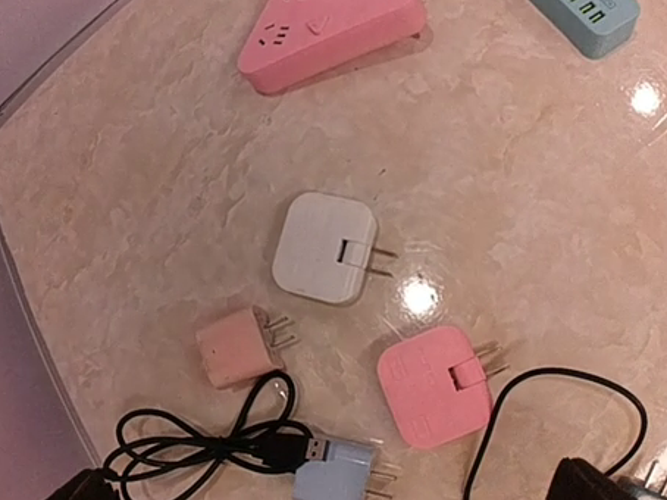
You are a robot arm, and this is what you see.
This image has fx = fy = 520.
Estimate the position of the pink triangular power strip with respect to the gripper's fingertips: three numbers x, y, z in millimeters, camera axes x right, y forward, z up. (3, 237, 212)
